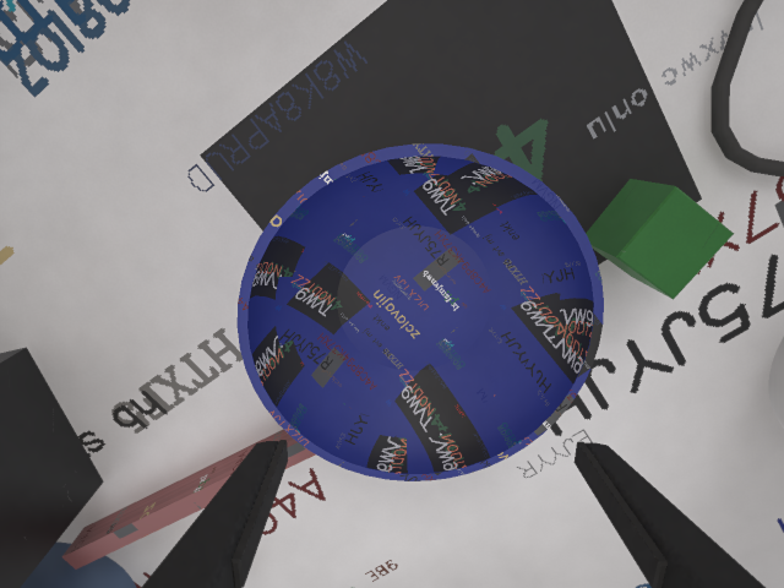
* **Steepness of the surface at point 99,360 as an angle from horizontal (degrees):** 0 degrees
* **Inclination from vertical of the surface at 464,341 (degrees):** 89 degrees
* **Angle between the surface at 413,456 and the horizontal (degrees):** 65 degrees
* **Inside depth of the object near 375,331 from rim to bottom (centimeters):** 3 centimeters
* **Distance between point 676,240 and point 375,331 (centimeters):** 11 centimeters
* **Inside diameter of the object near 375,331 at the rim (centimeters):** 11 centimeters
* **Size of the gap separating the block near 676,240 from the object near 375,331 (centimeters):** 1 centimeter
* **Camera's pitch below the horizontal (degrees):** 70 degrees
